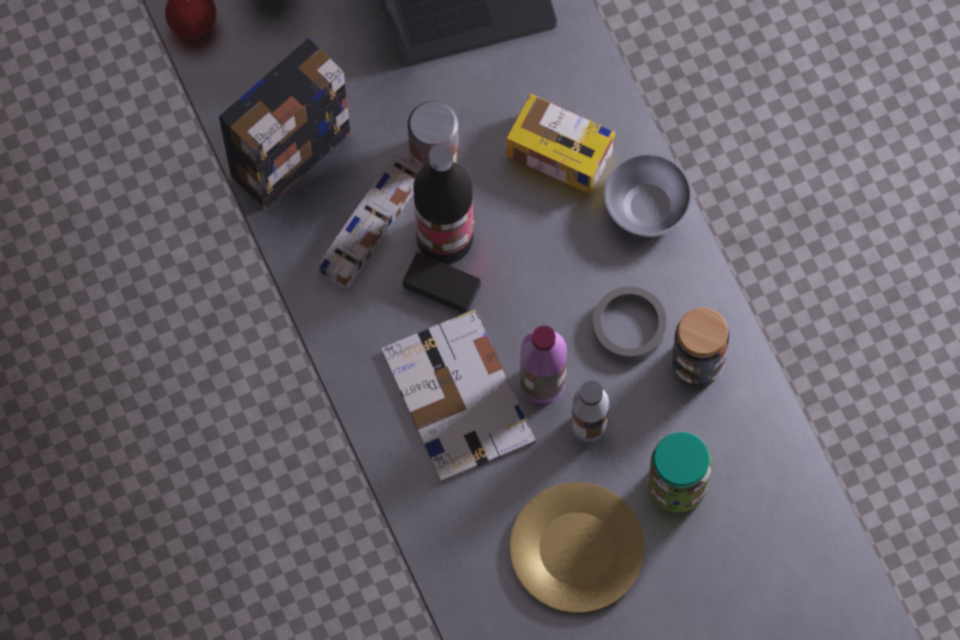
est. distance the jar at pixel (700, 346) to the can at pixel (431, 131) = 1.5 ft
the jar at pixel (700, 346) width across = 0.2 ft
the jar at pixel (700, 346) z-depth = 15.1 ft
